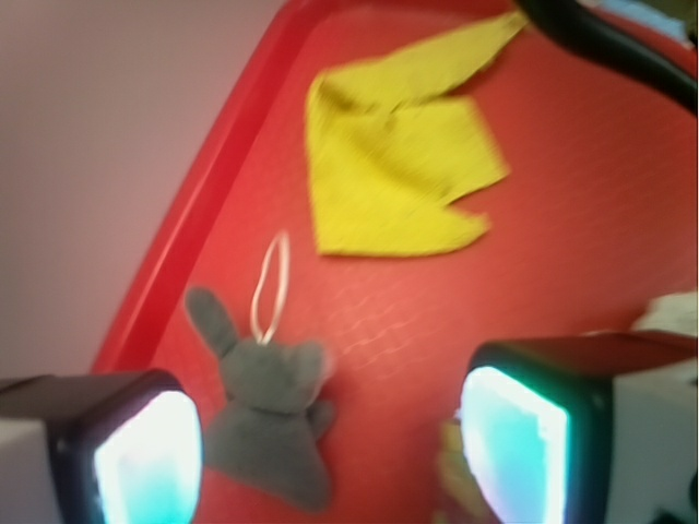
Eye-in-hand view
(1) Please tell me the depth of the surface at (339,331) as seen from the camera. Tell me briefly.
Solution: About 15.4 cm.
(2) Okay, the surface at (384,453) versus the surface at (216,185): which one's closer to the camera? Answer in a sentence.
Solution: The surface at (384,453) is closer to the camera.
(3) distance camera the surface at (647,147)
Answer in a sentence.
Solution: It's roughly 16.0 cm from the lens.
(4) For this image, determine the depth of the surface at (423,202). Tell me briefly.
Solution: Looks like 15.9 cm.
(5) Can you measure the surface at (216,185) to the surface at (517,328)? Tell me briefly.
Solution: About 15.2 cm, straight-line.
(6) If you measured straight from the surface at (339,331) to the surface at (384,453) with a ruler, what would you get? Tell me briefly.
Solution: Around 5.1 cm.
